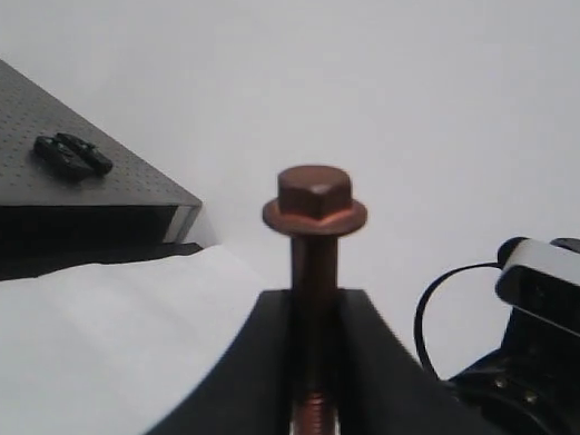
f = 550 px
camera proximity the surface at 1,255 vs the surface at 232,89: The surface at 1,255.
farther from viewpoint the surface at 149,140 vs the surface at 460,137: The surface at 149,140.
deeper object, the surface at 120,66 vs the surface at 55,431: The surface at 120,66.
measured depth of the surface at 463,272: 773 mm.
